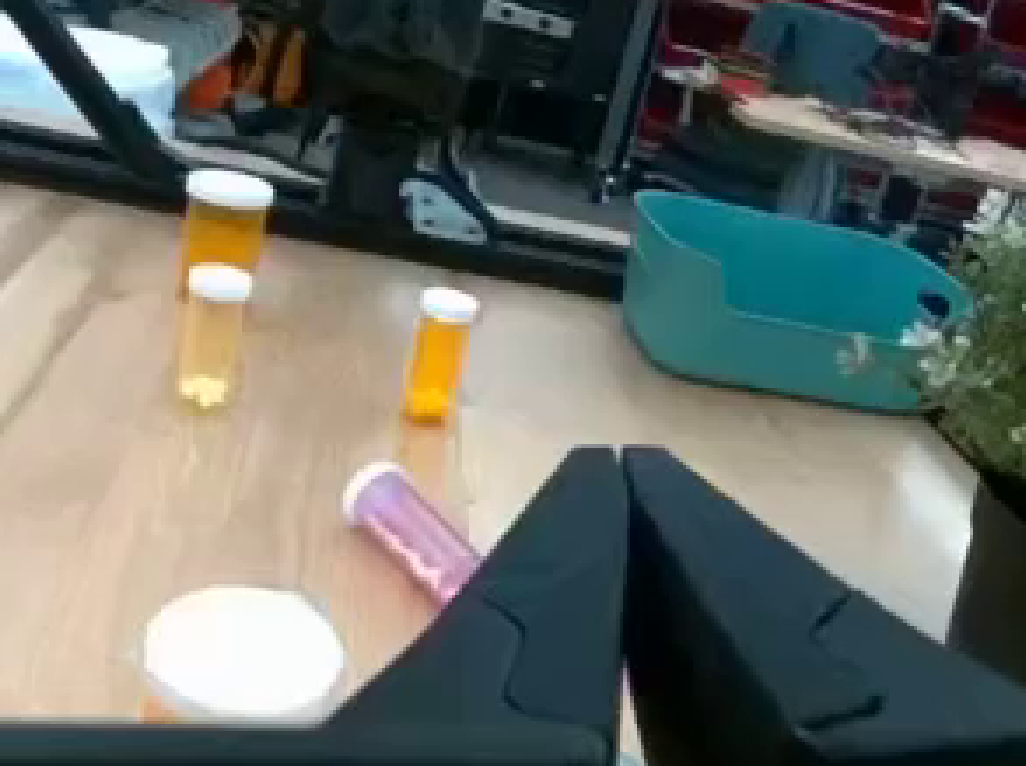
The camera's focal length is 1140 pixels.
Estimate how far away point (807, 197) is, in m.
3.115
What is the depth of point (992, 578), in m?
0.418
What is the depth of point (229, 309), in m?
0.483
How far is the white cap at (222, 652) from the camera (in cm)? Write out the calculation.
True span ≈ 4.4 cm
Edges: (146, 646), (341, 663)
Apparent span = √((341 - 146)² + (663 - 646)²) = 196 px
Distance = focal length × true span / apparent span = 1140 × 4.4 / 196 = 25.6 cm
